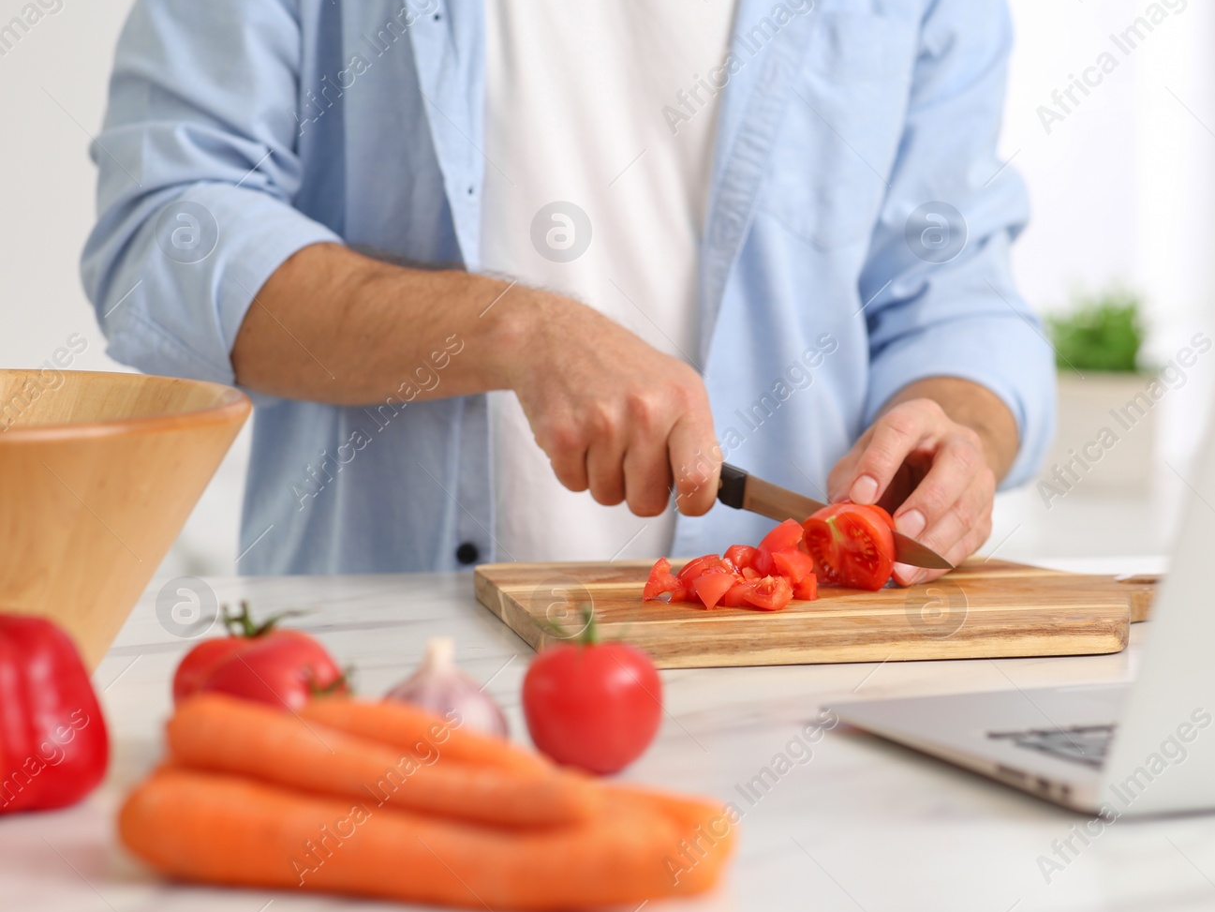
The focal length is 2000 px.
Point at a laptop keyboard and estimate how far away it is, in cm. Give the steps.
Position in the image: (1066, 742)
Endpoints: (985, 735), (1108, 745)
Apparent span = sqrt((1108 - 985)**2 + (745 - 735)**2) = 123 px
Actual span ~ 4.3 cm
Distance = focal length * actual span / apparent span = 2000 * 4.3 / 123 = 69.9 cm
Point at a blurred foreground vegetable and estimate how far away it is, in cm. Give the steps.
Position in the image: (408, 813)
Endpoints: (142, 785), (732, 849)
Apparent span = sqrt((732 - 142)**2 + (849 - 785)**2) = 593 px
Actual span ~ 17.1 cm
Distance = focal length * actual span / apparent span = 2000 * 17.1 / 593 = 57.7 cm
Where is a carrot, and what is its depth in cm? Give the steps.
Position in the image: (367, 767)
Endpoints: (167, 725), (596, 812)
Apparent span = sqrt((596 - 167)**2 + (812 - 725)**2) = 438 px
Actual span ~ 12.7 cm
Distance = focal length * actual span / apparent span = 2000 * 12.7 / 438 = 58.0 cm
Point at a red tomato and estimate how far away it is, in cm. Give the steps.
Position in the image: (259, 665)
Endpoints: (177, 665), (342, 670)
Apparent span = sqrt((342 - 177)**2 + (670 - 665)**2) = 165 px
Actual span ~ 5.5 cm
Distance = focal length * actual span / apparent span = 2000 * 5.5 / 165 = 66.7 cm
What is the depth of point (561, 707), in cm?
67.8
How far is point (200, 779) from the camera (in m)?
0.585
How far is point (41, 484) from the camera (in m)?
0.650
